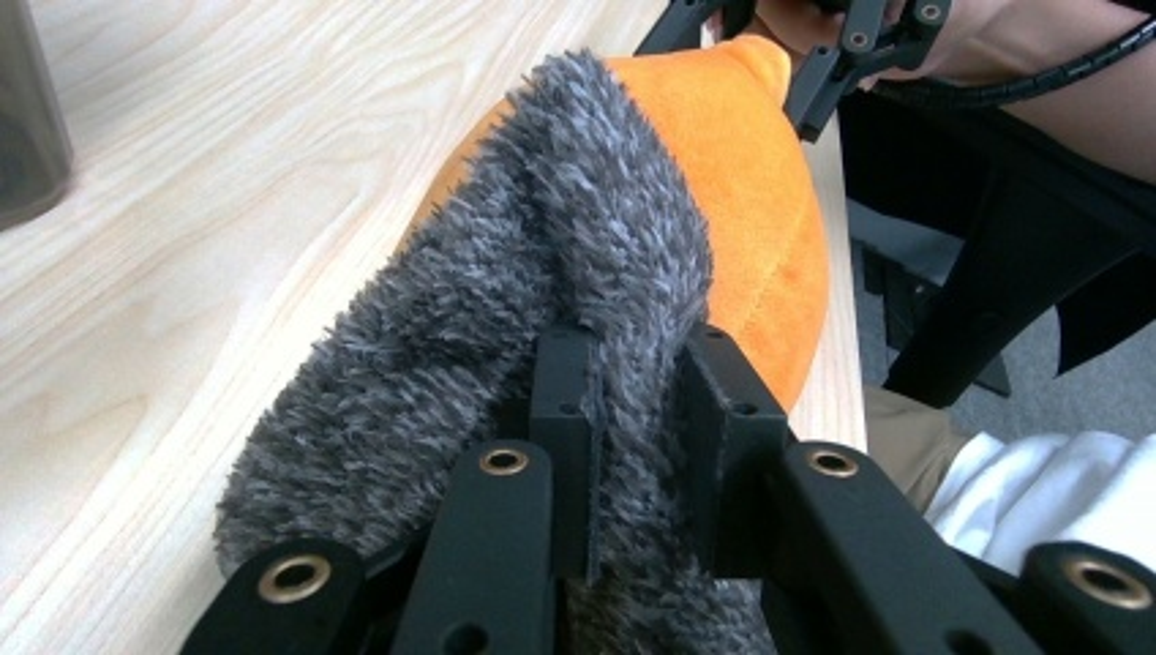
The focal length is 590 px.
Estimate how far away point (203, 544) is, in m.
0.150
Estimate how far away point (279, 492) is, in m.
0.093
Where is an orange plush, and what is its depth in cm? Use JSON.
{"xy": [707, 94], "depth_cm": 14.1}
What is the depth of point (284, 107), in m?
0.264
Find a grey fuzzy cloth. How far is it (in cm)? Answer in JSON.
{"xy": [563, 238], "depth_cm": 9.0}
